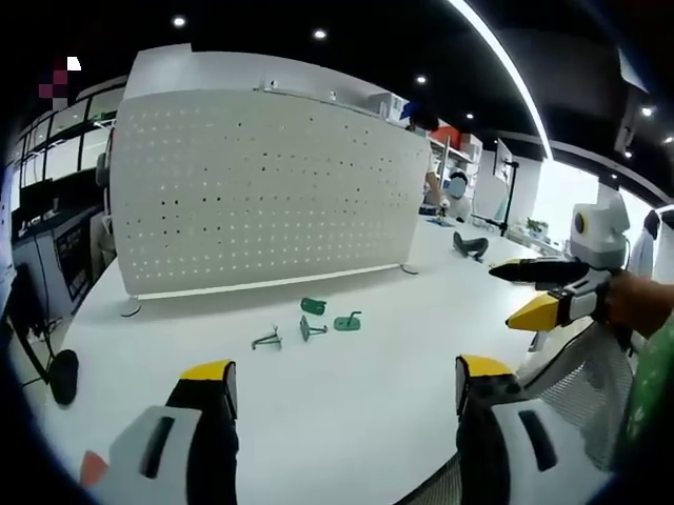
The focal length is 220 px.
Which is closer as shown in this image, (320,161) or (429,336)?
(429,336)

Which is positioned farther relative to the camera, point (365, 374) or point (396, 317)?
point (396, 317)

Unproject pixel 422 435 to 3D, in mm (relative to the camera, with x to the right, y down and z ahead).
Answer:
(90, 198, 178)

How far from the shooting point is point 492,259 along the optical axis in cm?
87.7

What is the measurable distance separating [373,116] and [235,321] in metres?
2.800

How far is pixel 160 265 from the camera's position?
30.3 centimetres

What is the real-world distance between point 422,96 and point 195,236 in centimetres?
433.0

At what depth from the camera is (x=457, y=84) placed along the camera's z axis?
2438 millimetres

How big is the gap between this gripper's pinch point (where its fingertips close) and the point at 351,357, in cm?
19.3

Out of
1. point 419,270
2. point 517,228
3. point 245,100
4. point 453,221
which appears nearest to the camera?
point 245,100

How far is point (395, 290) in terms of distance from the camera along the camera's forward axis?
1.635 feet

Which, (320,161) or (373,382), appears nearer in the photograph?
(373,382)

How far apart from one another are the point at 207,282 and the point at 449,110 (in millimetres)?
4867

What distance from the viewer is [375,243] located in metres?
0.553

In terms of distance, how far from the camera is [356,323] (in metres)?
0.359

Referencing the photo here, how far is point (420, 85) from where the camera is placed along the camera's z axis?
9.177 feet

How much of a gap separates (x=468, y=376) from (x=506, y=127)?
553.2cm

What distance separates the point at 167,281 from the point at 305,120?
0.394 meters

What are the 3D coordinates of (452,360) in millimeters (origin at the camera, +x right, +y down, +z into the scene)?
(174, 163, 296)

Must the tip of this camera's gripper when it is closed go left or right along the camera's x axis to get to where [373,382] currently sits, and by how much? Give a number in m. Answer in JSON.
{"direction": "right", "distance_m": 0.042}

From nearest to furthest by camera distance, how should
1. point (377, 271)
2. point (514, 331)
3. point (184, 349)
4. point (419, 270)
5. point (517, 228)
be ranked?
point (184, 349), point (514, 331), point (377, 271), point (419, 270), point (517, 228)

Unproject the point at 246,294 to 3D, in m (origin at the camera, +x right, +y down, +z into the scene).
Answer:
(-0.185, 0.070, 0.398)

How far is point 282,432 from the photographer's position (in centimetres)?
17.0

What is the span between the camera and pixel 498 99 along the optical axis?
2.345 meters

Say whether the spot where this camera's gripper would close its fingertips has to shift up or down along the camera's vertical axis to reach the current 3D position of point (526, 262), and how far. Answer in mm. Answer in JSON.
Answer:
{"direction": "up", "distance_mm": 44}

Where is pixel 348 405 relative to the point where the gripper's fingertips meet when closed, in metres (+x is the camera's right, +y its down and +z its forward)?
(0.009, 0.120, 0.092)

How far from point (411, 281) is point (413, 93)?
13.023 feet
